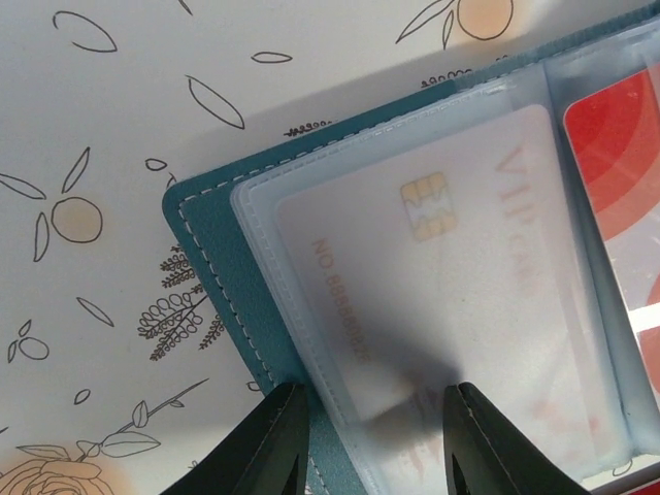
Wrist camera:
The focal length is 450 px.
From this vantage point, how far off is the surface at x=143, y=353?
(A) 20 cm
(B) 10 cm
B

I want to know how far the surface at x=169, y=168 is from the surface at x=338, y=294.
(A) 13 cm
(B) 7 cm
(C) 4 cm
C

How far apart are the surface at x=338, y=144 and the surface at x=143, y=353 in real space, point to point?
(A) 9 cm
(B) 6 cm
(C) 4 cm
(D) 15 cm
B

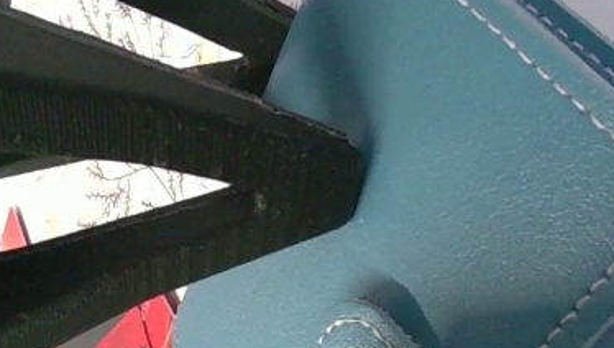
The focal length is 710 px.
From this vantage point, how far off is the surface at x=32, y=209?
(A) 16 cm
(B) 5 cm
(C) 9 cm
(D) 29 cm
D

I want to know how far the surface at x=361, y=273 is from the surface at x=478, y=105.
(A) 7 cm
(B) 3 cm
B

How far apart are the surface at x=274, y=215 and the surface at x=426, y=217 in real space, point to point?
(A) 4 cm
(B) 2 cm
B

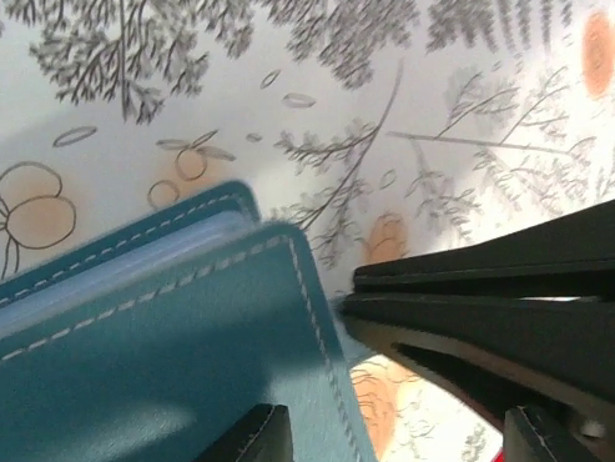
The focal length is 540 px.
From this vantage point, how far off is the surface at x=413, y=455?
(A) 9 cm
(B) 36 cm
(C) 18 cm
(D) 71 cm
C

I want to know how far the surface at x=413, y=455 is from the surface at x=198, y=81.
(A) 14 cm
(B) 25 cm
A

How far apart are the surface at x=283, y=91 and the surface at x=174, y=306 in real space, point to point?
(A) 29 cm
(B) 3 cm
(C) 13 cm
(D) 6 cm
D

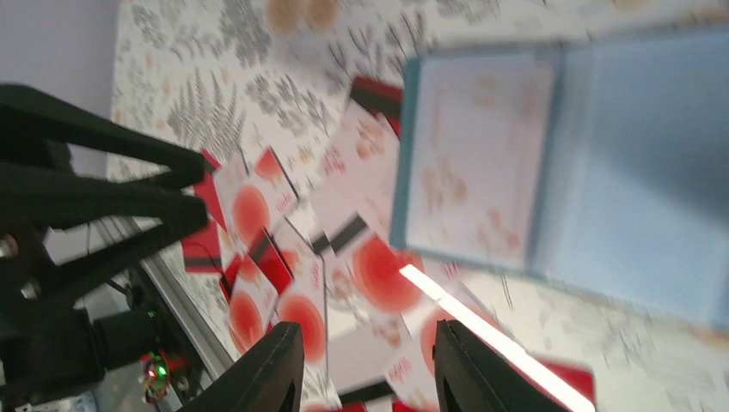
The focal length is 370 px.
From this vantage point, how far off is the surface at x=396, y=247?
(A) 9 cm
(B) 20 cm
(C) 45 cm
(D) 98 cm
B

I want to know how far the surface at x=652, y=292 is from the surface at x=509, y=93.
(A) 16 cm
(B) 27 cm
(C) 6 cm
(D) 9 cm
D

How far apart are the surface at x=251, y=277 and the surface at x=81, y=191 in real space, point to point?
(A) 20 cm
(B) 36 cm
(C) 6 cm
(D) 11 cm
A

